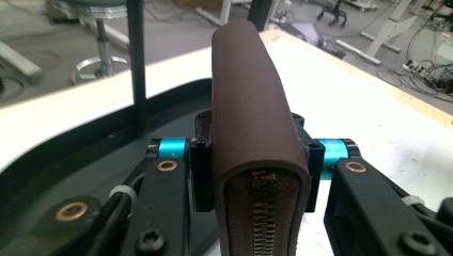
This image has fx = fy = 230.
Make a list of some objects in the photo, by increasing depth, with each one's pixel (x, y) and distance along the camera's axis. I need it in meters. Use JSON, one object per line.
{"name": "black tray", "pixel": [95, 157], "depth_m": 0.218}
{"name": "black office chair", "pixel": [336, 11], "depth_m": 2.987}

